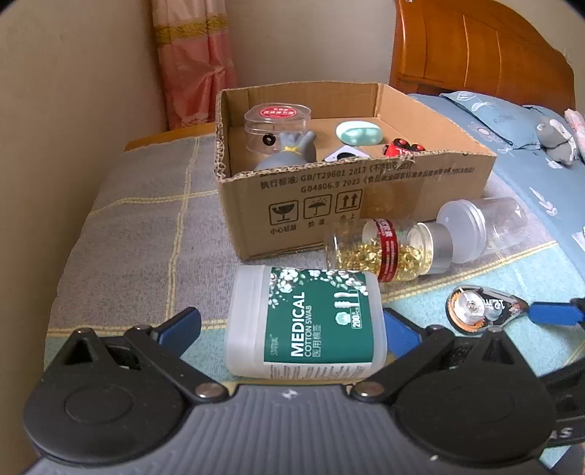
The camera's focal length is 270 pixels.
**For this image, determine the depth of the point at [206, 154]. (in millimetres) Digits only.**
326

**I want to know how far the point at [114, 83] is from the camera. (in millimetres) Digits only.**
398

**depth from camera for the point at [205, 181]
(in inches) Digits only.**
11.2

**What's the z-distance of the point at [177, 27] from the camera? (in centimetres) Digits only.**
52.4

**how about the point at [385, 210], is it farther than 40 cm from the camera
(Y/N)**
N

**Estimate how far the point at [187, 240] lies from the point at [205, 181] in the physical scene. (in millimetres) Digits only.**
89

